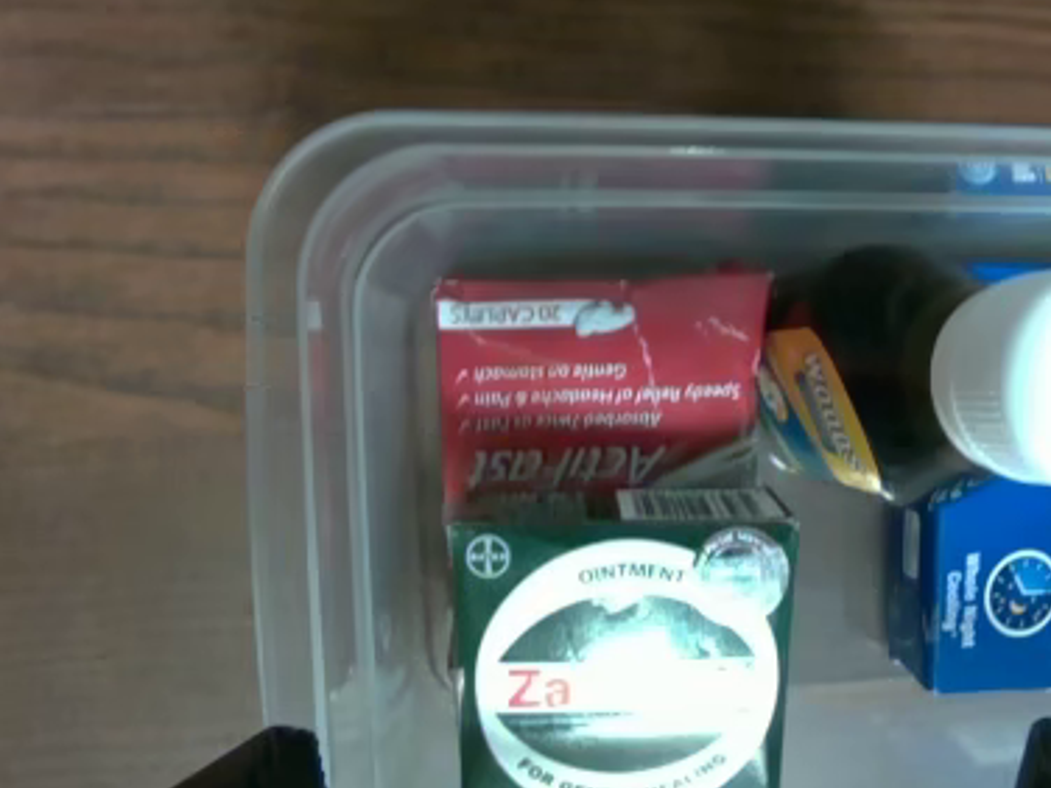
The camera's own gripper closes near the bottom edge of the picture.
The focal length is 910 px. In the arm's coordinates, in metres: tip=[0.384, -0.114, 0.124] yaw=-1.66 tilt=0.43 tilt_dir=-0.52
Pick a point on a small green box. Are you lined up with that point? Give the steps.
Small green box: pixel (627, 585)
Spot straight below the gripper: (572, 610)
Gap right in the image ~ 0.010 m
Gap up in the image ~ 0.005 m
Image right, in the arm's axes = (cos(yaw), sin(yaw)) = (cos(-1.66), sin(-1.66)) = (-0.089, -0.996)
Image up, in the arm's axes = (-sin(yaw), cos(yaw)) = (0.996, -0.089)
Move = gap right * image right + gap up * image up = 0.010 * (-0.089, -0.996) + 0.005 * (0.996, -0.089) = (0.004, -0.010) m
New position = tip + move = (0.384, -0.114) + (0.004, -0.010) = (0.388, -0.124) m
Length of the move = sqrt(0.004**2 + (-0.010)**2) = 0.011 m
Lined up (within 0.02 m)? 0.011 < 0.02, so yes
